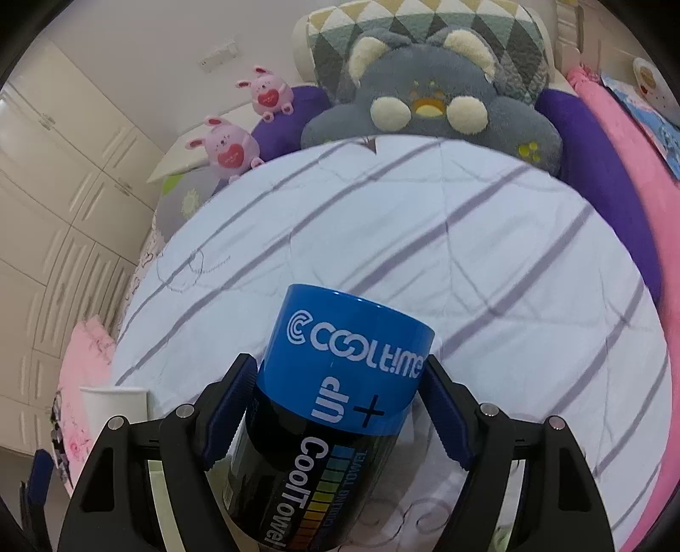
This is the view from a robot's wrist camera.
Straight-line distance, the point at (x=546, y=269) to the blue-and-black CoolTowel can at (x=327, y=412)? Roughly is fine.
That's roughly 14 centimeters.
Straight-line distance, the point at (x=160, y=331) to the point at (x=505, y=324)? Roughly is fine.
That's roughly 28 centimeters.
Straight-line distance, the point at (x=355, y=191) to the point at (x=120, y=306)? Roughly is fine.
That's roughly 184 centimeters.
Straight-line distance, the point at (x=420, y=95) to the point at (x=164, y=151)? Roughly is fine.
That's roughly 180 centimeters.
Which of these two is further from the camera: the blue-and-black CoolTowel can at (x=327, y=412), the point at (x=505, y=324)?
The farther one is the point at (x=505, y=324).
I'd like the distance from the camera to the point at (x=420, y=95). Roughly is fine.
Its depth is about 45 centimeters.
